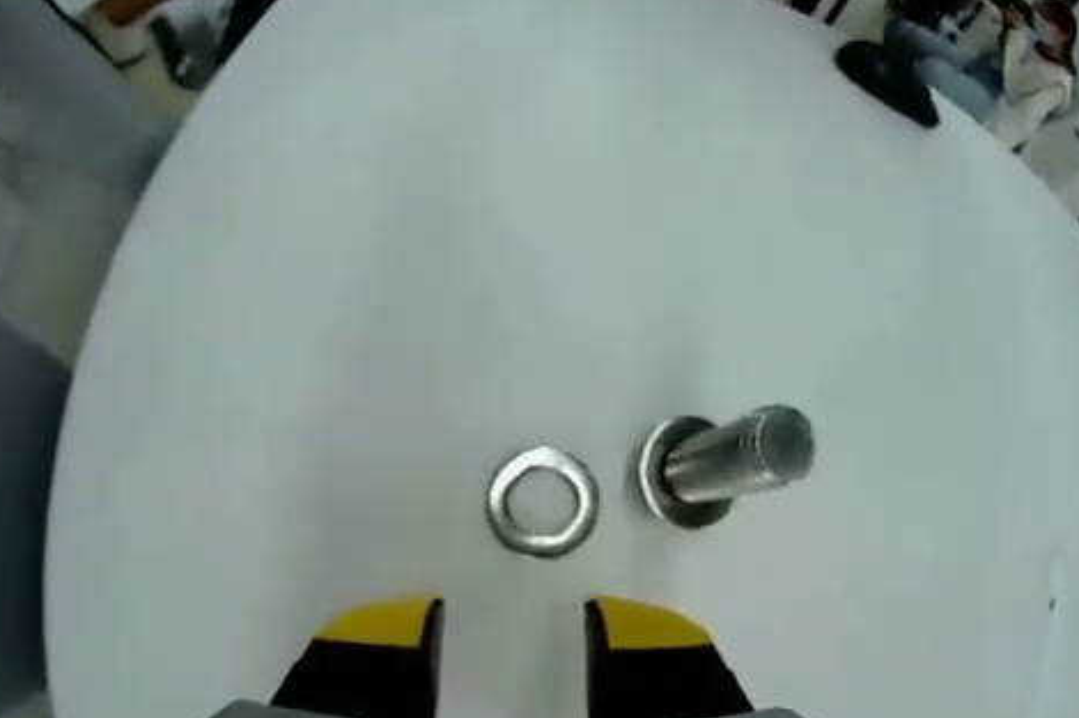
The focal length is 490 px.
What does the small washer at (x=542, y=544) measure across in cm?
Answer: 3.5 cm
